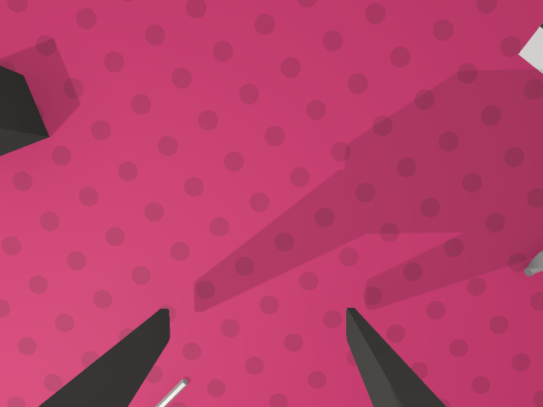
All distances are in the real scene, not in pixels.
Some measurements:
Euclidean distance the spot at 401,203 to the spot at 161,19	14.6cm
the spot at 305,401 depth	17.0cm
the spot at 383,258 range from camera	16.4cm
